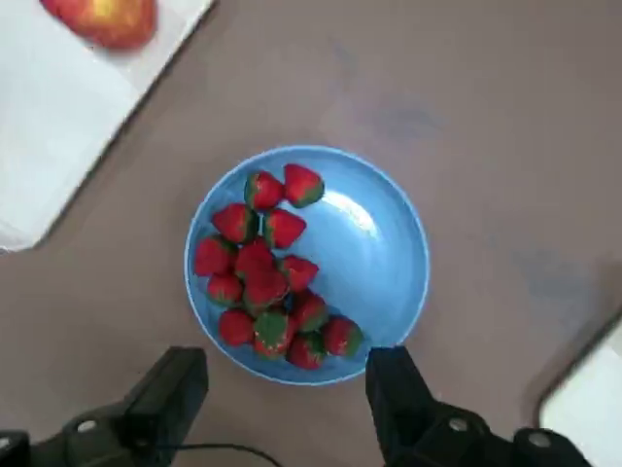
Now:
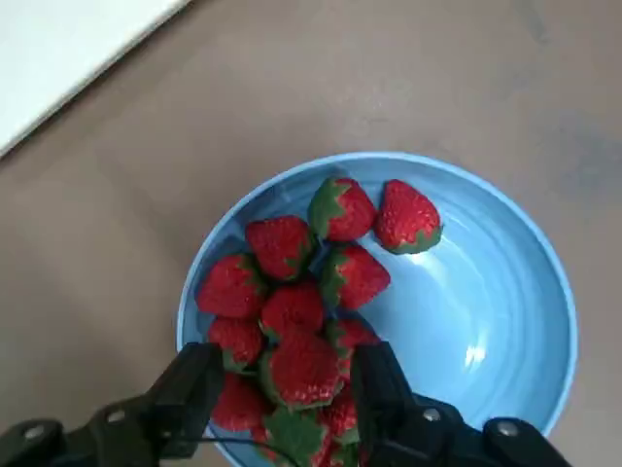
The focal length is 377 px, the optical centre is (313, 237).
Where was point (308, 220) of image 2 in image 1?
[245, 202]
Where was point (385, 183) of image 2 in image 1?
[283, 167]
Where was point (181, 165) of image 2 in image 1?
[163, 193]
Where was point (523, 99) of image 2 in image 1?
[353, 95]
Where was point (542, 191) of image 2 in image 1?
[384, 145]
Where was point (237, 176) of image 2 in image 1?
[199, 190]
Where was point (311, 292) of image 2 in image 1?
[260, 245]
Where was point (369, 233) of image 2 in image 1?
[283, 200]
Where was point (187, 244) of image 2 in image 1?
[180, 241]
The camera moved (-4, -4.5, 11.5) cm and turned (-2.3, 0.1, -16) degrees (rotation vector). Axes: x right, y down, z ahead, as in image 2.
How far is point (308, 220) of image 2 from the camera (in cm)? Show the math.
In image 1: (245, 202)
Lens distortion: small
Corrected for the turn = (245, 202) rotated by (2.3, -0.1, 16) degrees = (258, 169)
Shift in y = 169 - 220 = -51 px
Pixels from centre = 169 - 237 = -68 px
Depth = (focal length * move down - pixels from centre * move ahead) / shift = (377 * (-4.5) - (-68) * 11.5) / (-51) = (-1696.5 - (-782)) / (-51) = -914.5 / (-51) = 17.9 cm
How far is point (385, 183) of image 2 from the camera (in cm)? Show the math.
In image 1: (283, 167)
Lens distortion: small
Corrected for the turn = (283, 167) rotated by (2.3, -0.1, 16) degrees = (305, 146)
Shift in x = 305 - 385 = -80 px
Pixels from centre = 305 - 313 = -8 px
Depth = (focal length * move right - pixels from centre * move ahead) / shift = (377 * (-4) - (-8) * 11.5) / (-80) = (-1508 - (-92)) / (-80) = -1416 / (-80) = 17.7 cm
